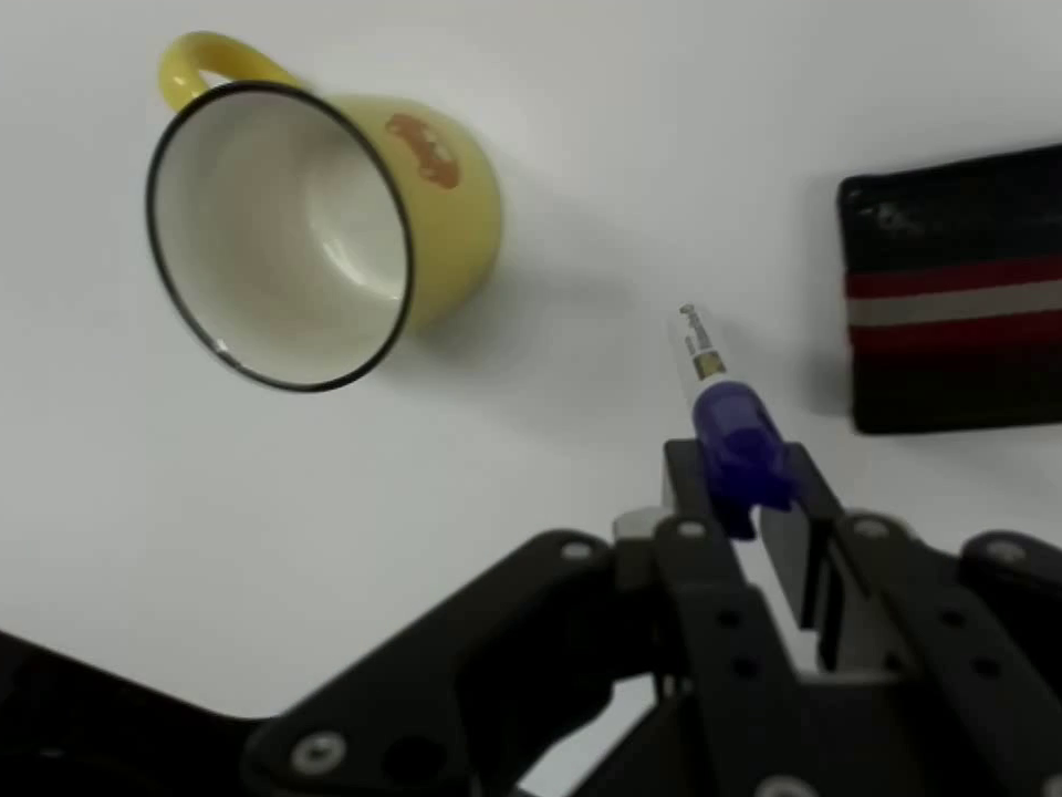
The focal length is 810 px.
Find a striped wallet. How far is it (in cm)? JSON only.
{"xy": [1028, 256], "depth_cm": 25.1}
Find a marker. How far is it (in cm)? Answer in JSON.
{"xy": [743, 446], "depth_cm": 15.6}
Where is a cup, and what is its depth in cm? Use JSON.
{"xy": [325, 195], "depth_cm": 31.0}
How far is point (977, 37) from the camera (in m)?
0.255
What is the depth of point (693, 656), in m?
0.091
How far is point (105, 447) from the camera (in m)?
0.426
